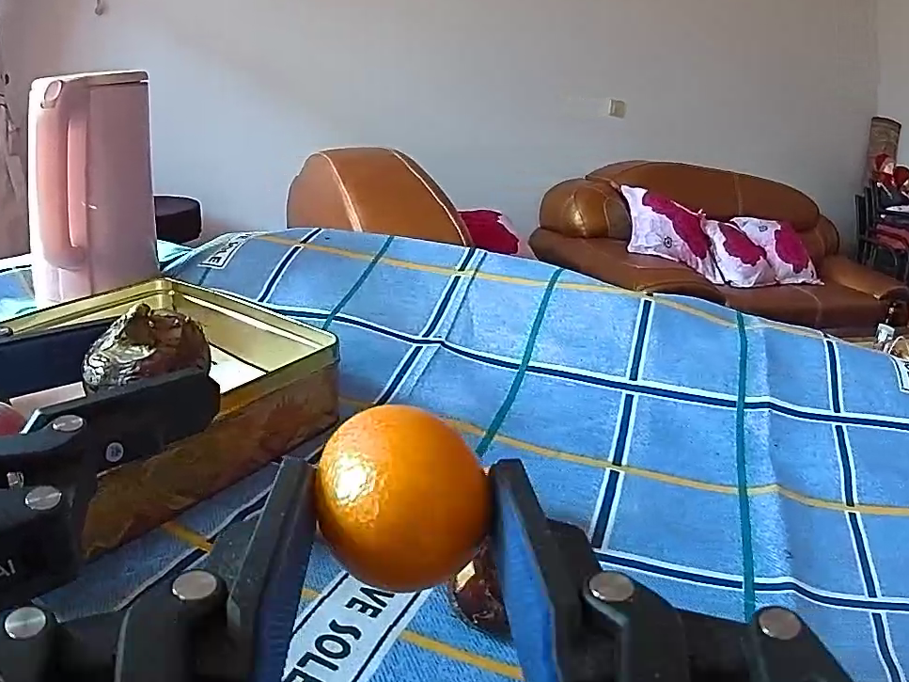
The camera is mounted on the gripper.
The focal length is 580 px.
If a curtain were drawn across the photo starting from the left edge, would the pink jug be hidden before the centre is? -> Yes
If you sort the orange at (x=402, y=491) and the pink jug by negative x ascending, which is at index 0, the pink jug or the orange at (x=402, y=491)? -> The orange
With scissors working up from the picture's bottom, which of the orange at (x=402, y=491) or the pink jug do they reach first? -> The orange
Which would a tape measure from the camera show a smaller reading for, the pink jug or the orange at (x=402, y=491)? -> The orange
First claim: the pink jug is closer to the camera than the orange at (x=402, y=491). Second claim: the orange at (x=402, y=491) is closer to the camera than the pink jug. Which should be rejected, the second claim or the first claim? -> The first claim
